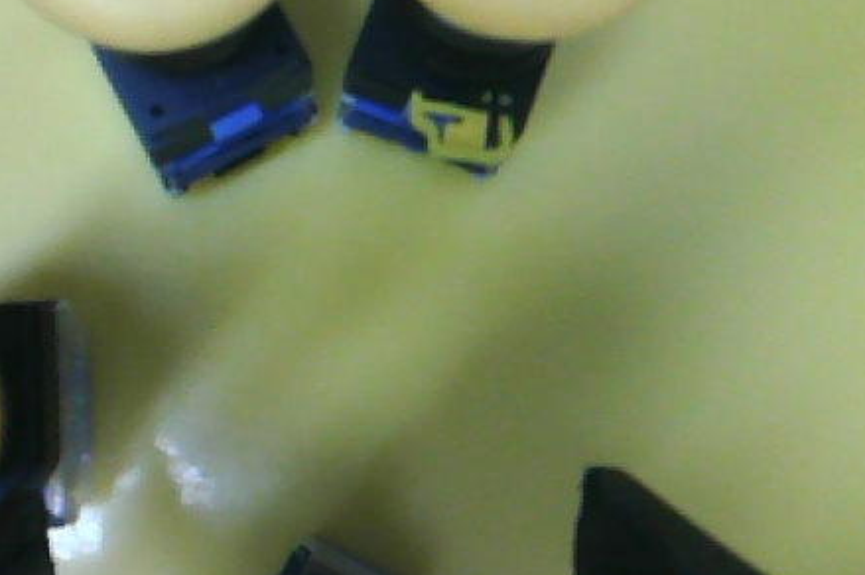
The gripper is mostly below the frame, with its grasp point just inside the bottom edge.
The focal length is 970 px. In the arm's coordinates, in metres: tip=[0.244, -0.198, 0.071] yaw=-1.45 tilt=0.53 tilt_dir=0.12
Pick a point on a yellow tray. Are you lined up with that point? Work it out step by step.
Yellow tray: pixel (704, 235)
Where the gripper would land: (329, 528)
Offset right in the picture: about 0.072 m
Offset up in the picture: about 0.052 m
Picture right, in the arm's axes = (cos(yaw), sin(yaw)) = (cos(-1.45), sin(-1.45)) = (0.121, -0.993)
Picture up, in the arm's axes = (-sin(yaw), cos(yaw)) = (0.993, 0.121)
Move = offset right * picture right + offset up * picture up = 0.072 * (0.121, -0.993) + 0.052 * (0.993, 0.121) = (0.060, -0.065) m
Goal = tip + move = (0.244, -0.198) + (0.060, -0.065) = (0.304, -0.263) m
Distance to move = sqrt(0.060^2 + (-0.065)^2) = 0.088 m
Lined up (within 0.02 m)? 0.088 >= 0.02, so no
